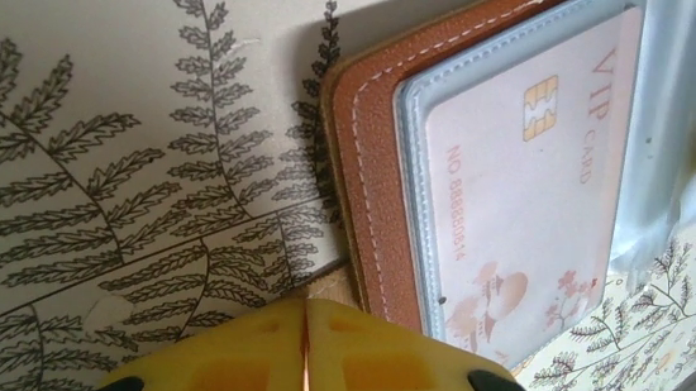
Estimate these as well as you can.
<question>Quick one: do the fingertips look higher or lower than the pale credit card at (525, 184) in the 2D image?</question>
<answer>lower</answer>
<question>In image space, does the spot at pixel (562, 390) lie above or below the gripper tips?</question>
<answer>below</answer>
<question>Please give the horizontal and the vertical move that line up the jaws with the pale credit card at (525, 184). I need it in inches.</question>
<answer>right: 1.8 and up: 0.8</answer>
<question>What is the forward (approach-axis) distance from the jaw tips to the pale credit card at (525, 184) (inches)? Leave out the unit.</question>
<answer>0.6</answer>
